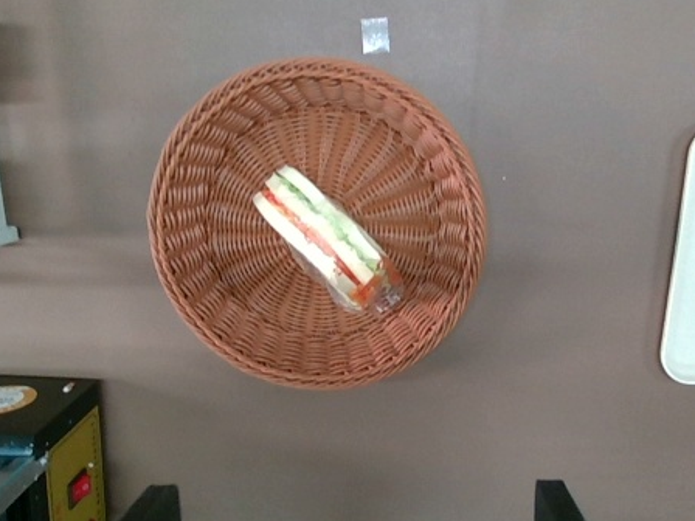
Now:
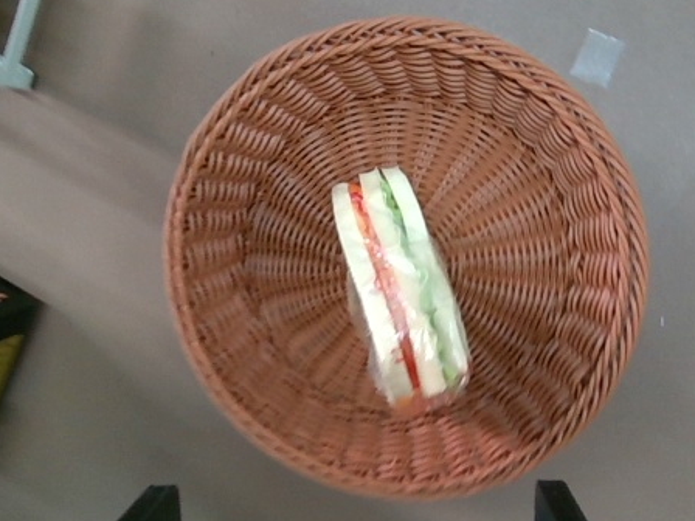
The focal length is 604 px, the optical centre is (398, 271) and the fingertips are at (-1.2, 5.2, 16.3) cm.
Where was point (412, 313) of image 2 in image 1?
[334, 243]
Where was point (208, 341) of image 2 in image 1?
[225, 337]
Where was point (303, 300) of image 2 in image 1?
[272, 282]
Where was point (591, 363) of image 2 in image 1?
[465, 224]
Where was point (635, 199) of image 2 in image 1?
[435, 111]
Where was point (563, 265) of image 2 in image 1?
[422, 174]
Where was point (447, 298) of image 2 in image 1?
[351, 225]
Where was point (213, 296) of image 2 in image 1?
[213, 308]
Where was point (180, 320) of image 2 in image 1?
[200, 332]
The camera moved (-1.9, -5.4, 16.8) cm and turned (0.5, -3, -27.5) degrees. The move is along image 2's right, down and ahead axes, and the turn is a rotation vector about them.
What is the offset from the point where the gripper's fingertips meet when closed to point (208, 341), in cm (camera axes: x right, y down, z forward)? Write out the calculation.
Match in image 1: (225, 337)
Lens distortion: small
Without the rotation = (225, 337) rotated by (-0.5, 3, 27.5) degrees = (246, 262)
Shift in y = 262 - 341 = -79 px
Pixels from centre = 262 - 271 = -9 px
Depth = (focal length * move down - pixels from centre * move ahead) / shift = (604 * (-5.4) - (-9) * 16.8) / (-79) = (-3261.6 - (-151.2)) / (-79) = -3110.4 / (-79) = 39.4 cm
Right of the camera ~ -12.5 cm
Down from the camera ~ 4.7 cm
Offset = (right, down, depth) - fingertips = (-12.5, 4.7, 39.4) - (-1.2, 5.2, 16.3) = (-11.3, -0.5, 23.1) cm
Would closing now pinch that exact spot? no
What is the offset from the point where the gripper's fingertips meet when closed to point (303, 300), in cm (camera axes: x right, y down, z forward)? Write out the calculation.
Match in image 1: (272, 282)
Lens distortion: small
Without the rotation = (272, 282) rotated by (-0.5, 3, 27.5) degrees = (311, 235)
Shift in y = 235 - 300 = -65 px
Pixels from centre = 235 - 271 = -36 px
Depth = (focal length * move down - pixels from centre * move ahead) / shift = (604 * (-5.4) - (-36) * 16.8) / (-65) = (-3261.6 - (-604.8)) / (-65) = -2656.8 / (-65) = 40.9 cm
Right of the camera = (x - centre x) * depth / focal length = (303 - 398) * 40.9 / 604 = -6.4 cm
Down from the camera = (y - centre y) * depth / focal length = (300 - 271) * 40.9 / 604 = 2.0 cm
Offset = (right, down, depth) - fingertips = (-6.4, 2.0, 40.9) - (-1.2, 5.2, 16.3) = (-5.2, -3.2, 24.6) cm
Would closing now pinch that exact spot? no
